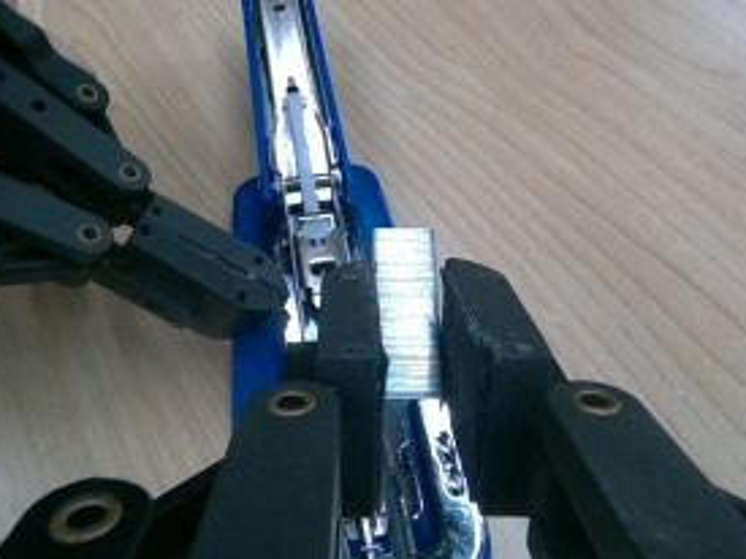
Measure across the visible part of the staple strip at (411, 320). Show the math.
Actual size ≈ 2.8 cm
Edge pixels: (402, 229), (419, 397)
Size in pixels = sqrt((419 - 402)^2 + (397 - 229)^2) = 169 px
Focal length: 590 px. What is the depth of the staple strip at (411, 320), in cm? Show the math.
Distance from the camera = focal length * actual size / size in pixels = 590 * 2.8 / 169 = 9.8 cm
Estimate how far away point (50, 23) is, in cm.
26.0
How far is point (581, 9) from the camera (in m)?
0.267
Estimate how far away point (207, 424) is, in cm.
16.0
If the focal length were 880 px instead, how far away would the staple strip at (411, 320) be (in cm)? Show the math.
Distance from the camera = focal length * actual size / size in pixels = 880 * 2.8 / 169 = 14.6 cm
